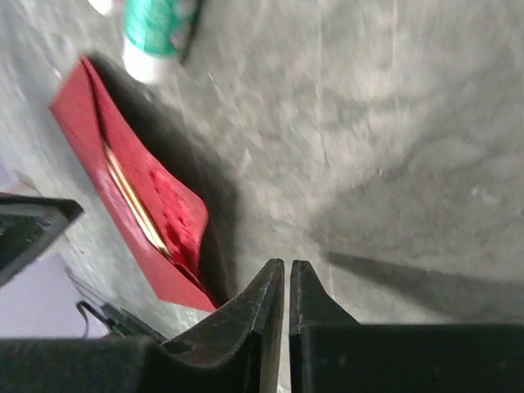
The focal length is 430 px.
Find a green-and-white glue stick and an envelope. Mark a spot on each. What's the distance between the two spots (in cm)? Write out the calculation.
Green-and-white glue stick: at (161, 1), depth ≈ 11.9 cm
Envelope: at (92, 125), depth ≈ 24.6 cm
Offset in the image plane ≈ 8.4 cm
Depth offset = 24.6 - 11.9 = 12.7 cm
Distance = √(offset in the image plane² + depth offset²) = √(8.4² + 12.7²) = 15.2 cm
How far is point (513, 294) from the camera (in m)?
0.104
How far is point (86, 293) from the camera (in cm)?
71.1
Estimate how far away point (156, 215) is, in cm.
24.5
